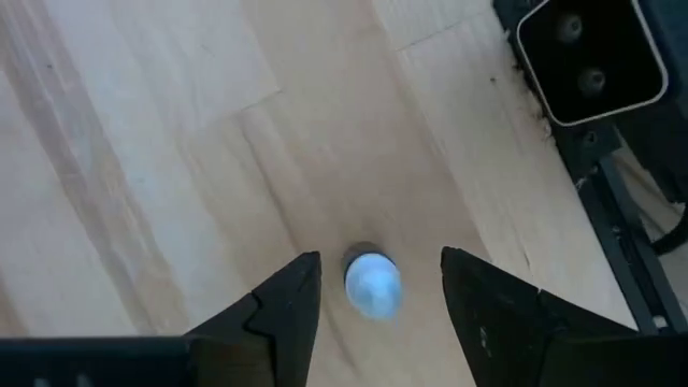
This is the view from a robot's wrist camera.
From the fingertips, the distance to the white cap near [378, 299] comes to 1.2 cm.
